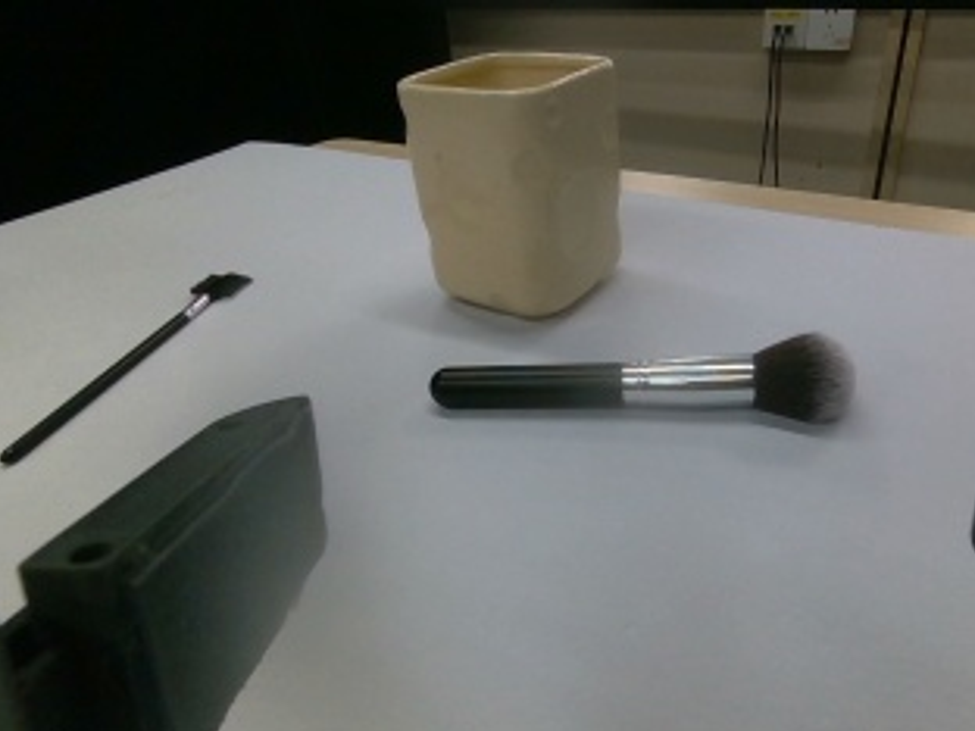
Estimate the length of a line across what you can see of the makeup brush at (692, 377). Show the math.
Physical size ≈ 16.0 cm
Edges: (435, 377), (851, 377)
Size in pixels = 851 − 435 = 416 px
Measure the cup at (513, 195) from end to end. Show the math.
Physical size ≈ 13.6 cm
Edges: (504, 53), (522, 315)
Size in pixels = √((522 − 504)² + (315 − 53)²) = 263 px
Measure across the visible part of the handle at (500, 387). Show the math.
Physical size ≈ 7.6 cm
Edges: (432, 387), (620, 387)
Size in pixels = 620 − 432 = 188 px
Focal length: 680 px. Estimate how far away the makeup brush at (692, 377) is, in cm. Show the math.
Depth = focal length × physical size ÷ size in pixels = 680 × 16.0 ÷ 416 = 26.2 cm
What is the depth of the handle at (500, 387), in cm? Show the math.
Depth = focal length × physical size ÷ size in pixels = 680 × 7.6 ÷ 188 = 27.5 cm
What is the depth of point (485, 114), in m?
0.276
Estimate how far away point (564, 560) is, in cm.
21.0
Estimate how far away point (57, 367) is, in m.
0.326
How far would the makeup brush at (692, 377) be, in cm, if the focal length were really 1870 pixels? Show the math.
Depth = focal length × physical size ÷ size in pixels = 1870 × 16.0 ÷ 416 = 71.9 cm
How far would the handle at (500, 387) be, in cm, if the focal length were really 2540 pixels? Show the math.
Depth = focal length × physical size ÷ size in pixels = 2540 × 7.6 ÷ 188 = 102.7 cm
